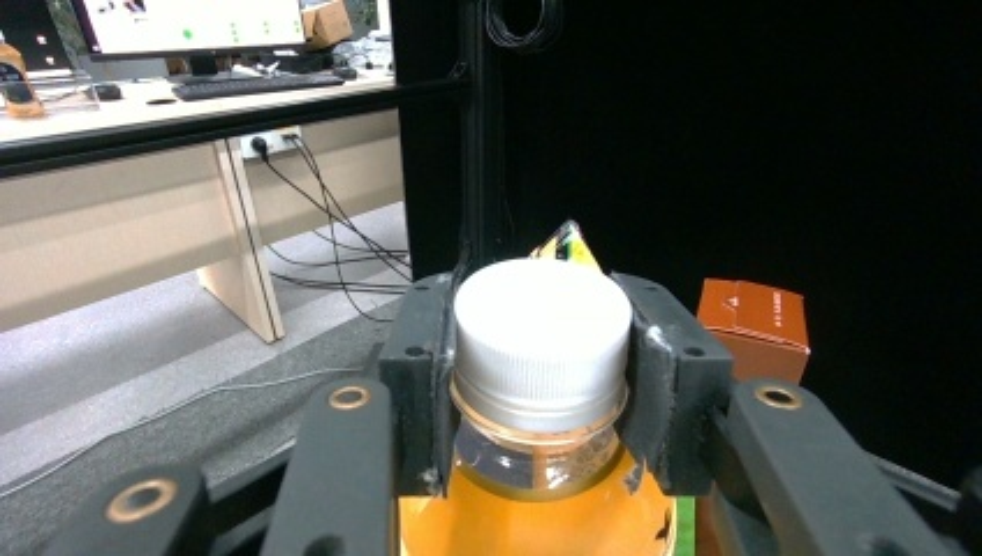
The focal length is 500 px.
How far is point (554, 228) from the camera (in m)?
1.32
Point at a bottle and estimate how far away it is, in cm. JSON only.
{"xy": [550, 489], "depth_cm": 8.3}
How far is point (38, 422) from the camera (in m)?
1.31
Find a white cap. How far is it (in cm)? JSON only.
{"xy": [540, 309], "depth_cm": 8.5}
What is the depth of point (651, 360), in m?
0.08
